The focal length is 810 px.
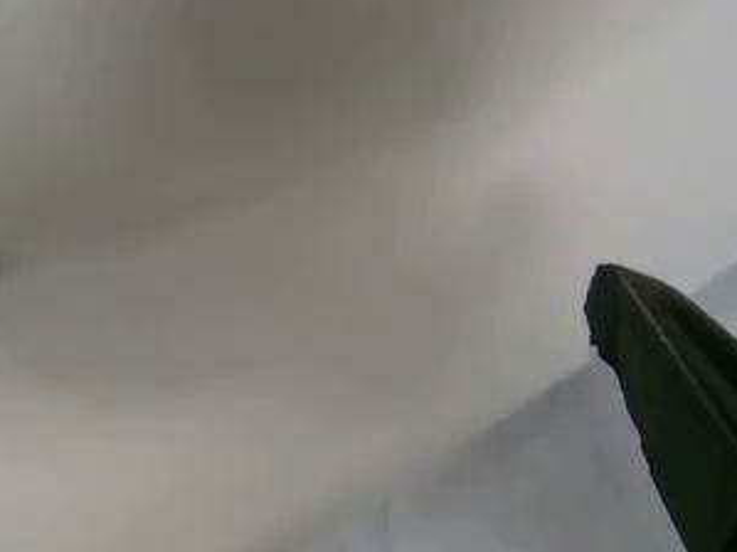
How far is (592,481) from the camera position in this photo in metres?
0.593

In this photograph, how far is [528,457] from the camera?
60.8 centimetres

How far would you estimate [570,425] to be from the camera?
0.602m

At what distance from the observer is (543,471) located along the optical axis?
1.982ft

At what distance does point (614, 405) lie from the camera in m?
0.600

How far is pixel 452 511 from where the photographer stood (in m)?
0.622
